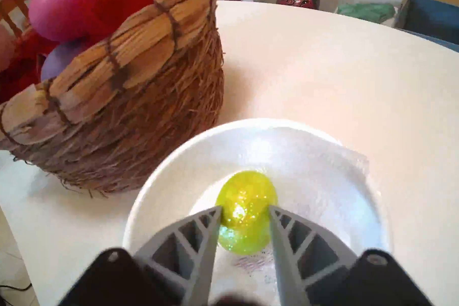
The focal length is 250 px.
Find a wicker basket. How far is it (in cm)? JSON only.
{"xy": [97, 125], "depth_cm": 14.3}
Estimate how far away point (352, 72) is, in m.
0.241
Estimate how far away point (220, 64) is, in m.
0.222
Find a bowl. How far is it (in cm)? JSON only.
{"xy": [324, 183], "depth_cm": 15.4}
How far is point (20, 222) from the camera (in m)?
0.227
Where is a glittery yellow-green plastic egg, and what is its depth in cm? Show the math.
Pixel: (245, 197)
Opposite edges: (237, 253), (252, 170)
Size in pixels = √((252 − 237)² + (253 − 170)²) = 84 px
Physical size ≈ 4.3 cm
Distance from the camera = focal length × physical size ÷ size in pixels = 250 × 4.3 ÷ 84 = 12.8 cm
